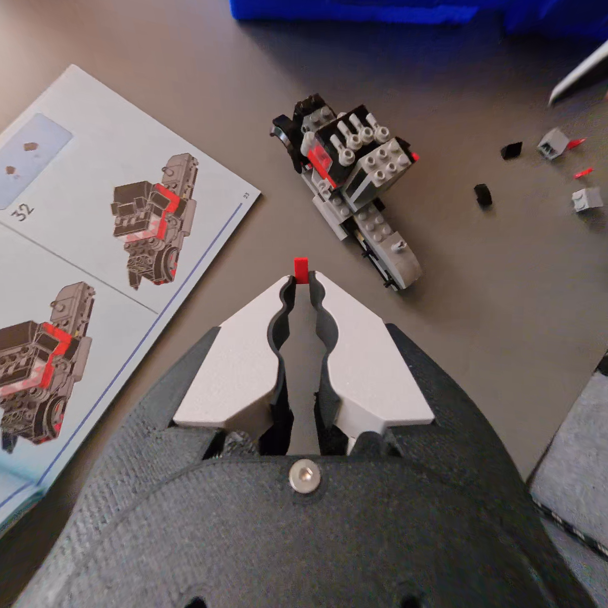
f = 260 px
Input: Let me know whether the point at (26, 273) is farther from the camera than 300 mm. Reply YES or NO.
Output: NO
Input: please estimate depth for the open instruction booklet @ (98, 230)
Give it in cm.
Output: 14 cm
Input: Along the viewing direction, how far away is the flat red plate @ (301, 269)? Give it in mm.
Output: 148 mm
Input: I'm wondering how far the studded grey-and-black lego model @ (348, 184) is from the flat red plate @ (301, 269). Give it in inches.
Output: 2 in
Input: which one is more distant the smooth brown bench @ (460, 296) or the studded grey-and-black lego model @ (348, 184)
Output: the smooth brown bench
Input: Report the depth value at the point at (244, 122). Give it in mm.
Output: 165 mm
